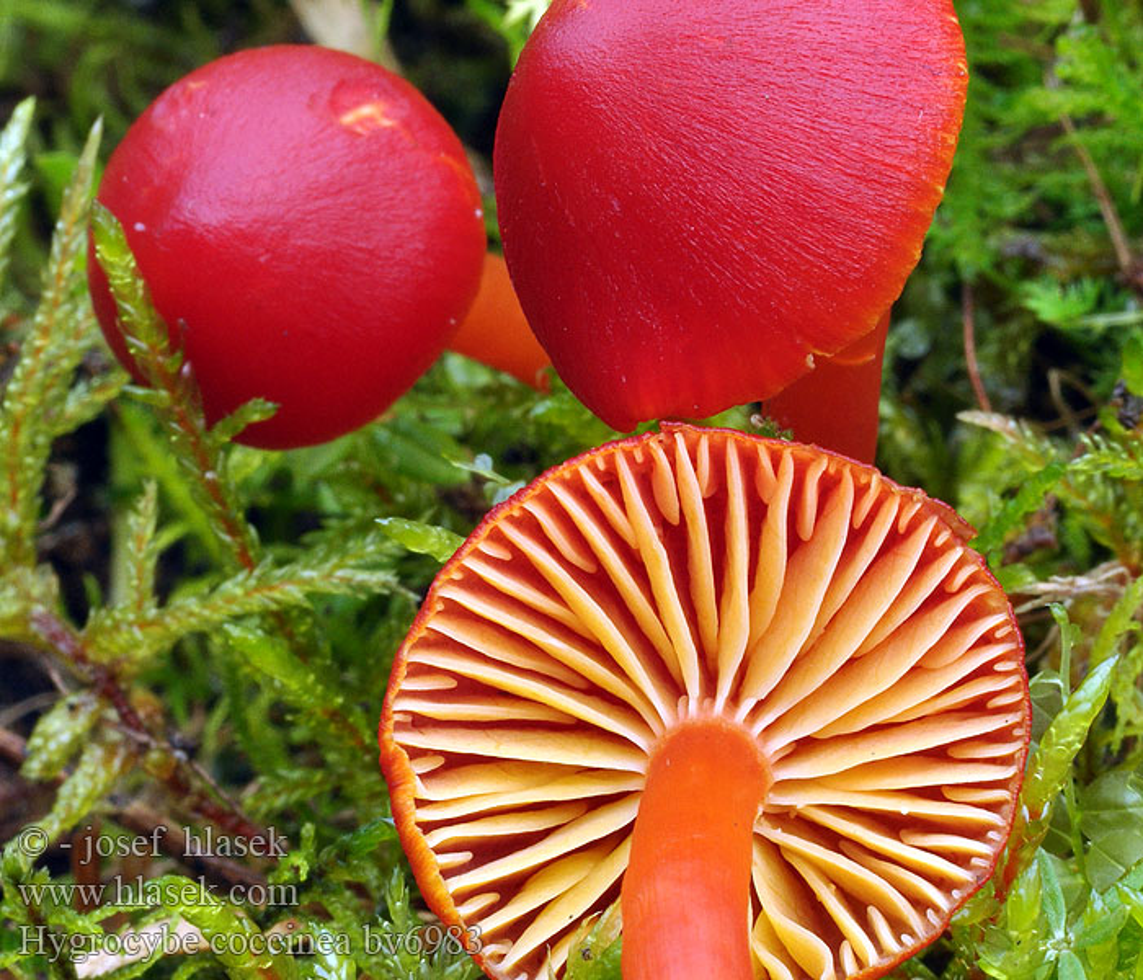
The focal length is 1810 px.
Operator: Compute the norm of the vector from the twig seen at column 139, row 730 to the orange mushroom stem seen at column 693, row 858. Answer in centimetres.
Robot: 3.9
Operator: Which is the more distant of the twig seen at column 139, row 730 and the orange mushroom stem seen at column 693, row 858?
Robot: twig
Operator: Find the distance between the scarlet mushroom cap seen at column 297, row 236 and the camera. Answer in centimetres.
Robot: 10.2
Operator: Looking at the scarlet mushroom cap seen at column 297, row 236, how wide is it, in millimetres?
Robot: 23
